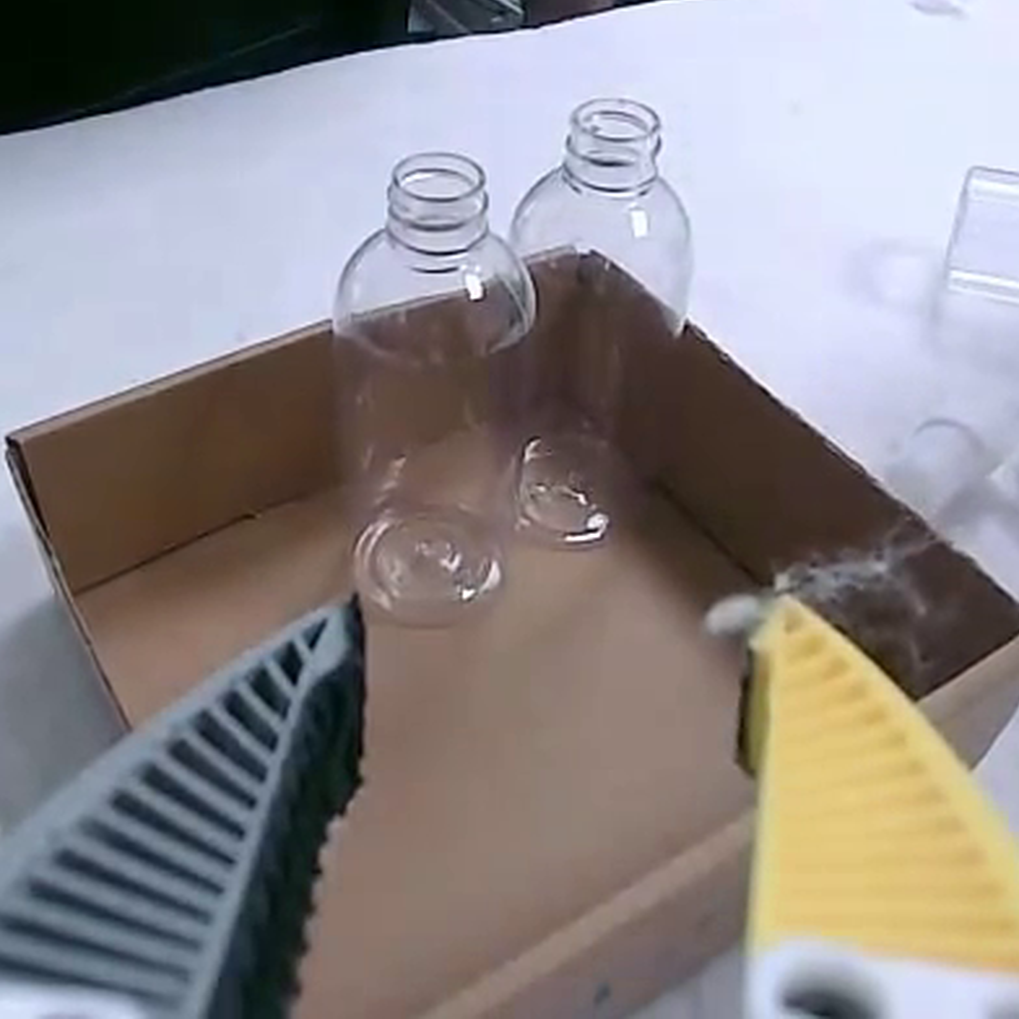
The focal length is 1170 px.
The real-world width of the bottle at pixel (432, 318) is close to 4.1 centimeters.
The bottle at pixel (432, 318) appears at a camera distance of 23.9 centimeters.
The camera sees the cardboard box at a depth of 24.7 centimeters.
